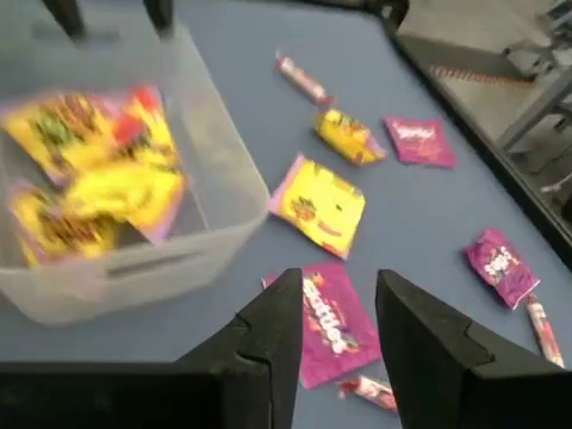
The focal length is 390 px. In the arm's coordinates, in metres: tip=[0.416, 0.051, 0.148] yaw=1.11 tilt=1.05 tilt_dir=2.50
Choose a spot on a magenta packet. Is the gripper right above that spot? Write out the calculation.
Magenta packet: pixel (327, 322)
Going straight down, the gripper lands at: (242, 406)
Offset right in the picture: about 0.055 m
Offset up in the picture: about 0.060 m
Picture right, in the arm's axes = (cos(yaw), sin(yaw)) = (cos(1.11), sin(1.11)) = (0.445, 0.896)
Picture up, in the arm's axes = (-sin(yaw), cos(yaw)) = (-0.896, 0.445)
Move = offset right * picture right + offset up * picture up = 0.055 * (0.445, 0.896) + 0.060 * (-0.896, 0.445) = (-0.029, 0.076) m
Goal = tip + move = (0.416, 0.051) + (-0.029, 0.076) = (0.387, 0.127) m
Distance to move = sqrt((-0.029)^2 + 0.076^2) = 0.081 m
Lined up (within 0.02 m)? 0.081 >= 0.02, so no
